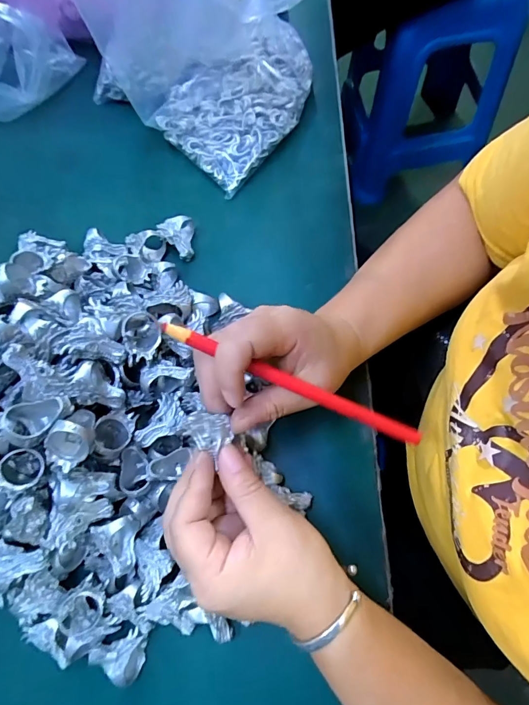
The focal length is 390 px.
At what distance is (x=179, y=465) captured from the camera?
27.9 cm

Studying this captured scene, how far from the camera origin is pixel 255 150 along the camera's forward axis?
39.5 cm

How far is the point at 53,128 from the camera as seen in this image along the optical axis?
18.39 inches

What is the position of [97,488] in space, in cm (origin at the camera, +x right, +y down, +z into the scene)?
(-11.1, 9.3, 26.4)

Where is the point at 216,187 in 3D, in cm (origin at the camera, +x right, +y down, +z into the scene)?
(-4.4, -15.8, 40.2)

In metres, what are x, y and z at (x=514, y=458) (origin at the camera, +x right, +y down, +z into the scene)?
(0.140, 0.060, 0.205)

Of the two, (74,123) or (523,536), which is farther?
(74,123)

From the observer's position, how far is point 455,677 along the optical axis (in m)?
0.213

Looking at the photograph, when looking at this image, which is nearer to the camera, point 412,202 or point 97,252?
point 97,252

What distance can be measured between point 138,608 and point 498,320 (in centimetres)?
29.9

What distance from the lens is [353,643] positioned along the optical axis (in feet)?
0.631

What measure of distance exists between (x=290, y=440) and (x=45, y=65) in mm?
456

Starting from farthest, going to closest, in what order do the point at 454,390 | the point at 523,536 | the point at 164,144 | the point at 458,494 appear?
the point at 164,144 > the point at 454,390 > the point at 458,494 > the point at 523,536

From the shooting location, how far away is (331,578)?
0.198 meters

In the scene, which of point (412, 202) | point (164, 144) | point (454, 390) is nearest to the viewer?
point (454, 390)

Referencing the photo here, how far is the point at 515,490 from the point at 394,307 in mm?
147

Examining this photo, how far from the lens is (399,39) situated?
0.801 m

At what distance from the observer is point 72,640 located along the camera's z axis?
252 mm

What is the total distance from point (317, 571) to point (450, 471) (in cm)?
10.9

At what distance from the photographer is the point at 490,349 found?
23.1 centimetres

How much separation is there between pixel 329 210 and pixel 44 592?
0.378 m

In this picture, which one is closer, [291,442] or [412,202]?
[291,442]

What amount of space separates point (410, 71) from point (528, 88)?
628mm
